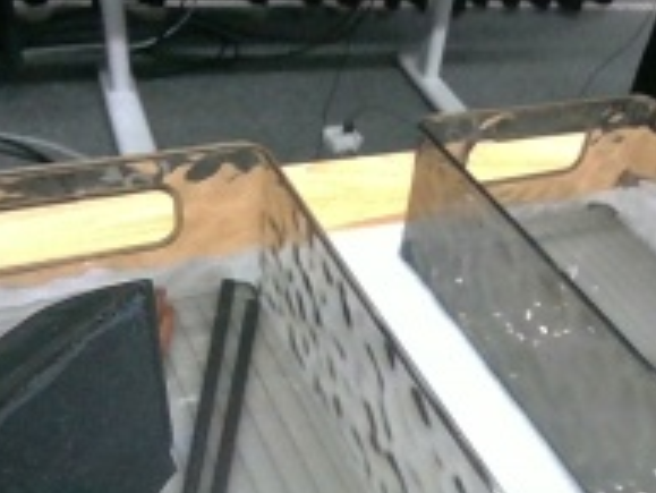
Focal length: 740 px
* **viewer distance to the chopsticks at [205, 450]:** 11.1 in.
* **range the chopsticks at [205, 450] to the surface at [113, 49]:** 58.4 in.
* **the surface at [613, 406] depth estimate:** 10.0 in.
* **the surface at [76, 59] to the surface at [603, 164] dist:** 65.7 in.
* **the surface at [501, 127] to the surface at [18, 195] straight line:** 8.6 in.
* **farther from camera (the surface at [501, 127] vs the surface at [606, 32]):** The surface at [606, 32].
* **farther from viewpoint the surface at [18, 195] vs the surface at [76, 59]:** The surface at [76, 59].
* **distance camera to the surface at [113, 49]:** 64.3 in.
